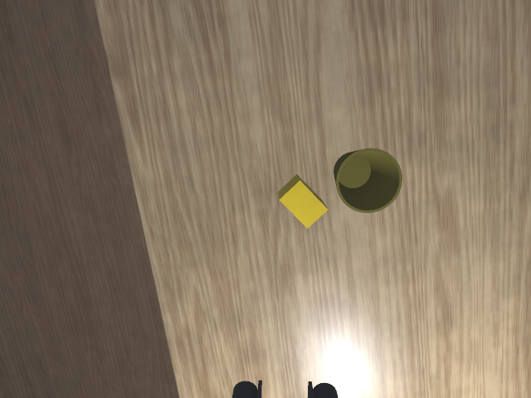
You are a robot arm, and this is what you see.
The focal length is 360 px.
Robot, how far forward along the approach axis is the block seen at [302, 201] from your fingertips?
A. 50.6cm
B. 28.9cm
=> B
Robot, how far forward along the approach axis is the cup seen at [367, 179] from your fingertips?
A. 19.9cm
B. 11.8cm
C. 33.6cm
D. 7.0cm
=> C
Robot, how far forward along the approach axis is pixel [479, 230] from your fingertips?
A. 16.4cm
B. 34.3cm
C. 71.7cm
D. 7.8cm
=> B
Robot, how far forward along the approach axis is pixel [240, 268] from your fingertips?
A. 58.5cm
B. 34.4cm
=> B
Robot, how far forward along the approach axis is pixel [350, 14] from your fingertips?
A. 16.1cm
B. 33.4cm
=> B
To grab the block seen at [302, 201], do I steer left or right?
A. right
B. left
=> A
